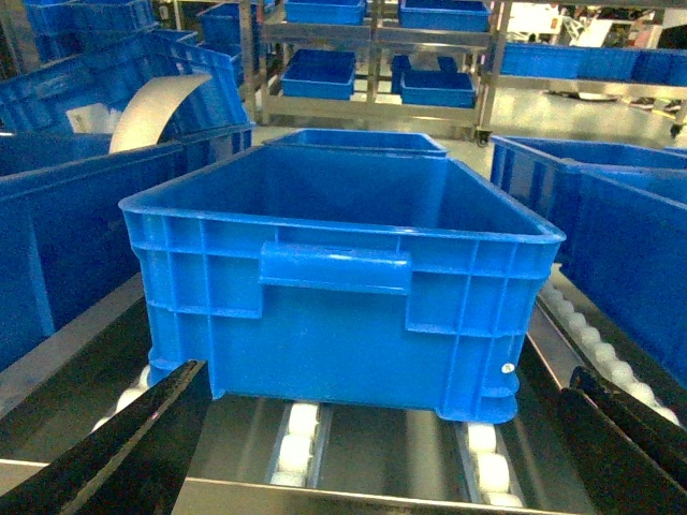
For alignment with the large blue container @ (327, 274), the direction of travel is left.
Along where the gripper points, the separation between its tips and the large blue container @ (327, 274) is 0.175 metres.
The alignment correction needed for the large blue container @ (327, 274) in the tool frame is 0.023 metres left and 0.083 metres down.
